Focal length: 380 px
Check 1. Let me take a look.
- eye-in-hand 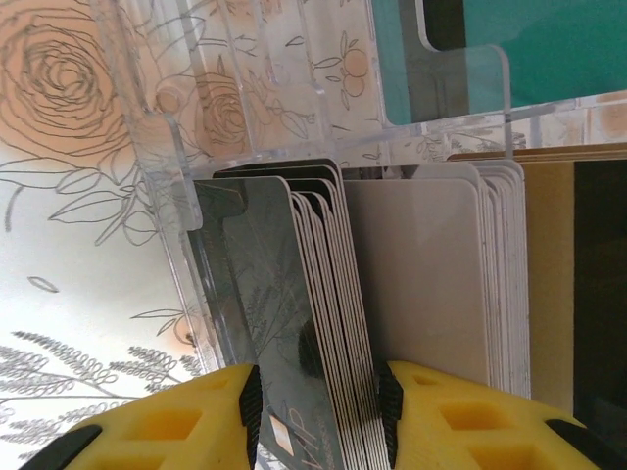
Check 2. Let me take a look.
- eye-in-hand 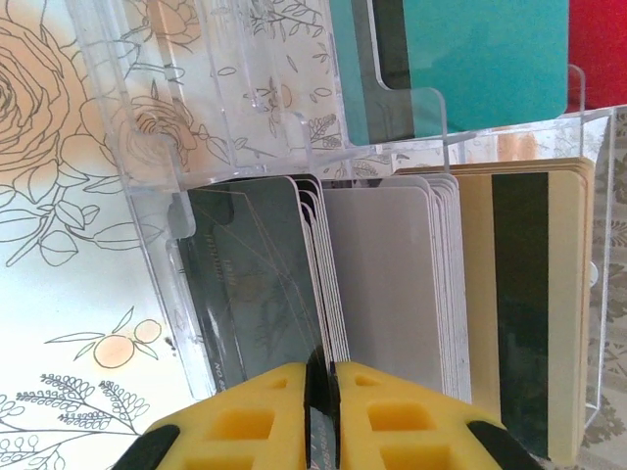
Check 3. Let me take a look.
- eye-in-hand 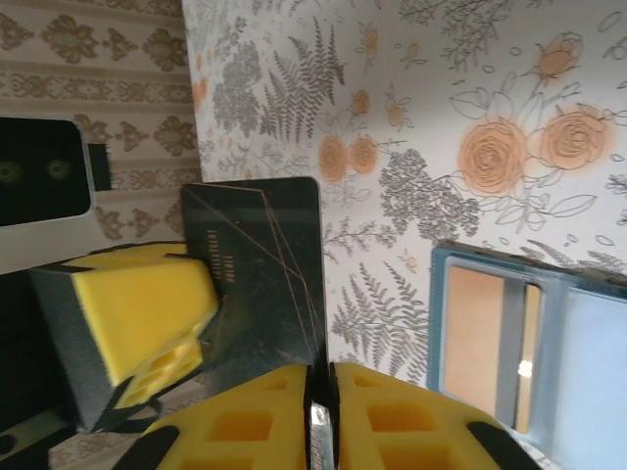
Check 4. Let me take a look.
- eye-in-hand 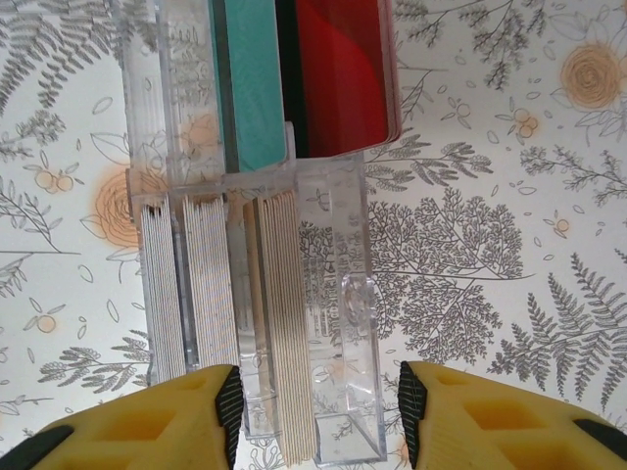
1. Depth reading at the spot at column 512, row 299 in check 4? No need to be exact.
Looks like 232 millimetres.
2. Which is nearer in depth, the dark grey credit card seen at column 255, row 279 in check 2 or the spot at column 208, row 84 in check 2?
That would be the dark grey credit card seen at column 255, row 279 in check 2.
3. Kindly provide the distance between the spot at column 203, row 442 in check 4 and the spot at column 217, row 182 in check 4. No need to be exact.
~163 millimetres
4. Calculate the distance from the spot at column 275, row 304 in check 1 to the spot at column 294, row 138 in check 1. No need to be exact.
64 millimetres
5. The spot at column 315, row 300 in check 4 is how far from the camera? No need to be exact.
I'd estimate 219 millimetres.
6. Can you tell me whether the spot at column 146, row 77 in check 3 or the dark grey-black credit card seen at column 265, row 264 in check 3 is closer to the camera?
Looks like the dark grey-black credit card seen at column 265, row 264 in check 3.
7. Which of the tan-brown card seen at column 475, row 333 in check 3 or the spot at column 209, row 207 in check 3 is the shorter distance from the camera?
The closer one is the spot at column 209, row 207 in check 3.
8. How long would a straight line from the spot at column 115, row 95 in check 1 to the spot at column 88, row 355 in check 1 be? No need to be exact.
73 millimetres or so.
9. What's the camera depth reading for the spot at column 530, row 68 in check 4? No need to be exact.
Approximately 229 millimetres.
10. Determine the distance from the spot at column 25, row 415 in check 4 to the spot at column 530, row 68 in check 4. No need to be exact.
About 350 millimetres, straight-line.
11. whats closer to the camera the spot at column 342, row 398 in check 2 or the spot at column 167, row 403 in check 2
The spot at column 342, row 398 in check 2 sits closer.
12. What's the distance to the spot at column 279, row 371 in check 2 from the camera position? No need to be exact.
Its depth is about 84 millimetres.
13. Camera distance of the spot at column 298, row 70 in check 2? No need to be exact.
152 millimetres, roughly.
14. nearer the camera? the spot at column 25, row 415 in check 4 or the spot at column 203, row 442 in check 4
The spot at column 203, row 442 in check 4, by the look of it.
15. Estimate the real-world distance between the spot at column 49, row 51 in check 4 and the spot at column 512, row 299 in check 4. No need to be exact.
Estimated: 297 millimetres.
